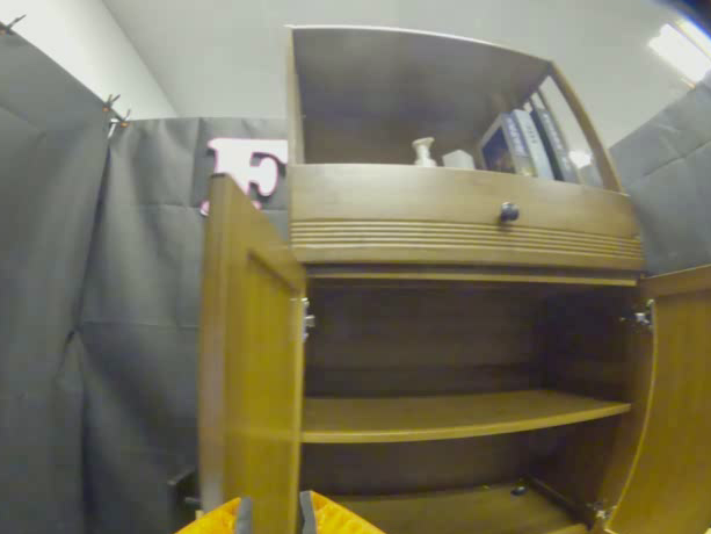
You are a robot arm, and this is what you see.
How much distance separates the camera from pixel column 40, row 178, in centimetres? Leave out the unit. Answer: 68.7
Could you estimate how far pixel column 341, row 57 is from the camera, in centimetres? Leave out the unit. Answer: 77.1
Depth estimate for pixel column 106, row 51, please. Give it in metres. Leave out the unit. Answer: 1.578
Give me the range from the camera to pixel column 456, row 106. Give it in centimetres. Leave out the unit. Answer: 90.5
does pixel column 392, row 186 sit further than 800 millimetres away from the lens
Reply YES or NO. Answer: NO
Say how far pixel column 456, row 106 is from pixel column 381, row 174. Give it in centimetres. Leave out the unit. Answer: 57.9
